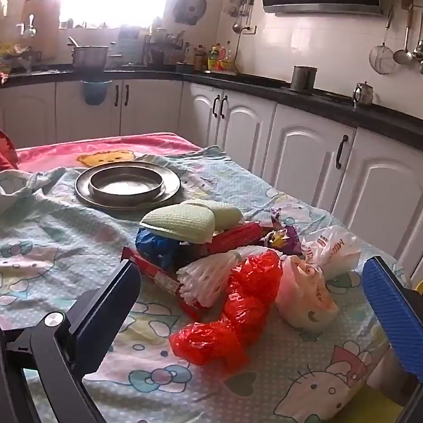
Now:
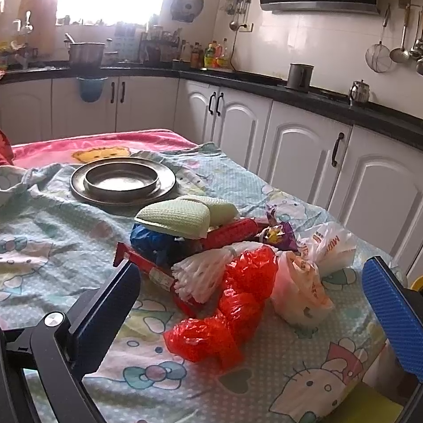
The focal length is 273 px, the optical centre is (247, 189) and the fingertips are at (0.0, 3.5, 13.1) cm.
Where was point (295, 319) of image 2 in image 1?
[299, 323]
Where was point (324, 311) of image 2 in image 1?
[328, 314]
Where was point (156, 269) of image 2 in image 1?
[162, 273]
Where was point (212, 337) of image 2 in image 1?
[218, 340]
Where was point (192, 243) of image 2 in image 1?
[198, 247]
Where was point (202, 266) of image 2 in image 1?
[207, 271]
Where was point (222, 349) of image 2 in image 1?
[228, 352]
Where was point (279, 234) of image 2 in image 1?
[284, 238]
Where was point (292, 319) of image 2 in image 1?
[296, 322]
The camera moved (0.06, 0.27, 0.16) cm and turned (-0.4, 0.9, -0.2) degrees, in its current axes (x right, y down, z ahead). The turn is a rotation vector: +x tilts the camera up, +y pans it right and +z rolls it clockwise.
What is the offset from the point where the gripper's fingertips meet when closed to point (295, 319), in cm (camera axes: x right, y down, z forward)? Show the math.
Match in image 1: (299, 323)
Lens distortion: too large to triangulate
Depth ≈ 25.0 cm
Right of the camera ≈ 4.8 cm
Down from the camera ≈ 13.2 cm
Offset = (right, down, depth) - fingertips = (4.8, 13.2, 25.0) - (0.0, 3.5, 13.1) = (4.8, 9.7, 11.9) cm
Would the fingertips close on that exact spot? no
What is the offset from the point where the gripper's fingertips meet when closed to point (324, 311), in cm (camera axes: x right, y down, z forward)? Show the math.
Match in image 1: (328, 314)
Lens distortion: too large to triangulate
Depth ≈ 24.0 cm
Right of the camera ≈ 7.5 cm
Down from the camera ≈ 11.9 cm
Offset = (right, down, depth) - fingertips = (7.5, 11.9, 24.0) - (0.0, 3.5, 13.1) = (7.5, 8.4, 10.9) cm
Would the fingertips close on that exact spot? no
